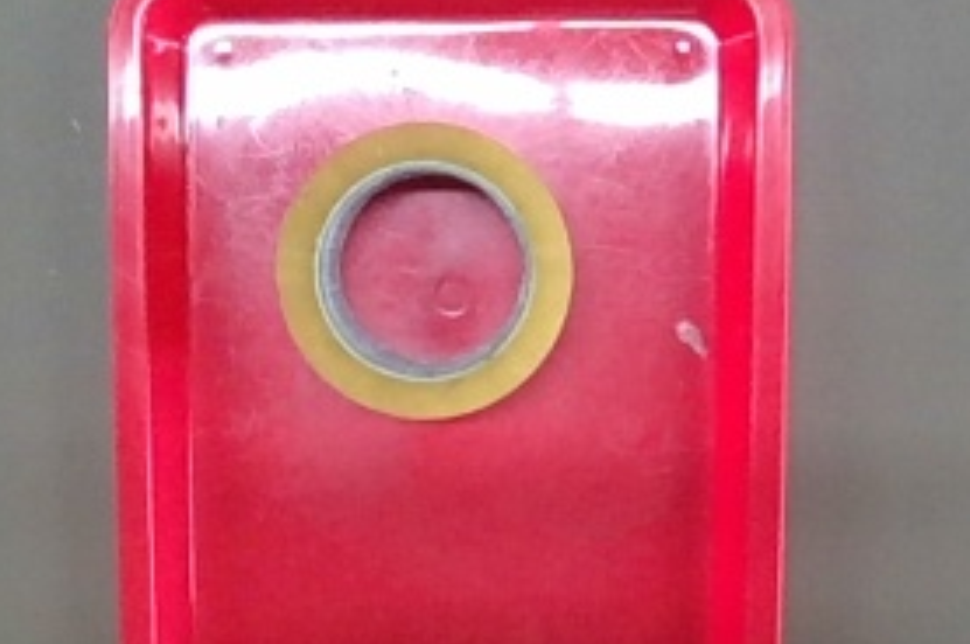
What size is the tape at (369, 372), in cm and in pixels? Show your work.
True span ~ 11.1 cm
Edge pixels: (425, 124), (425, 418)
Span in the image = 418 - 124 = 294 px
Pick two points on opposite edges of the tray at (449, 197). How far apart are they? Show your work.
True span ~ 26.3 cm
Edge pixels: (117, 362), (782, 362)
Span in the image = 782 - 117 = 665 px
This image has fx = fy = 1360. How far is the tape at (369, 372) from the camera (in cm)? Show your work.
Distance = focal length * true span / span in the image = 1360 * 11.1 / 294 = 51.3 cm
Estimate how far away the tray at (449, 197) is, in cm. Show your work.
Distance = focal length * true span / span in the image = 1360 * 26.3 / 665 = 53.8 cm
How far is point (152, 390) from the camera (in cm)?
53.8
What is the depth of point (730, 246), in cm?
55.1
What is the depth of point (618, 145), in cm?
55.4
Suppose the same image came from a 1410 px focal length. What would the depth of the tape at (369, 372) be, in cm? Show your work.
Distance = focal length * true span / span in the image = 1410 * 11.1 / 294 = 53.2 cm
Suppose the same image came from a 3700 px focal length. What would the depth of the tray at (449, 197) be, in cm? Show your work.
Distance = focal length * true span / span in the image = 3700 * 26.3 / 665 = 146.3 cm
